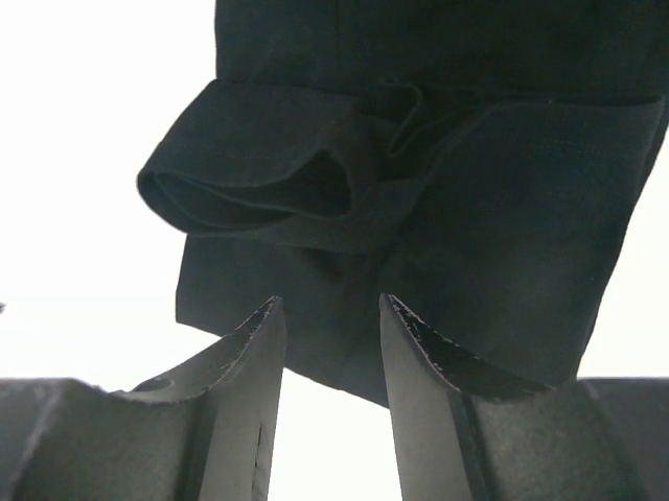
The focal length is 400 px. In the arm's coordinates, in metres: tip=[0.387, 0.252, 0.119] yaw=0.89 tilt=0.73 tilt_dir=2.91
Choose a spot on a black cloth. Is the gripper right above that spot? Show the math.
Black cloth: pixel (450, 156)
Where the gripper would land: (387, 254)
Offset right in the picture ~ 0.032 m
Offset up in the picture ~ 0.051 m
Picture right, in the arm's axes = (cos(yaw), sin(yaw)) = (cos(0.89), sin(0.89)) = (0.629, 0.777)
Picture up, in the arm's axes = (-sin(yaw), cos(yaw)) = (-0.777, 0.629)
Move = offset right * picture right + offset up * picture up = 0.032 * (0.629, 0.777) + 0.051 * (-0.777, 0.629) = (-0.019, 0.057) m
Target = tip + move = (0.387, 0.252) + (-0.019, 0.057) = (0.368, 0.309) m
Distance to move = sqrt((-0.019)**2 + 0.057**2) = 0.060 m
Lined up (within 0.02 m)? 0.060 >= 0.02, so no
